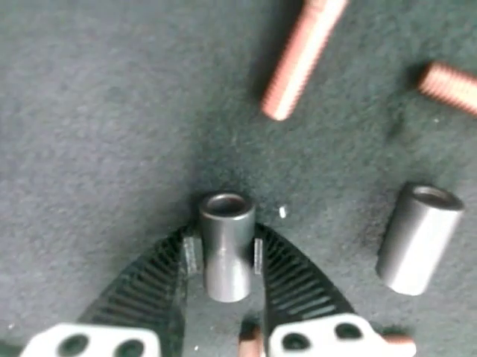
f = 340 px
The camera is separated from the dark metal sleeve by 4 in.
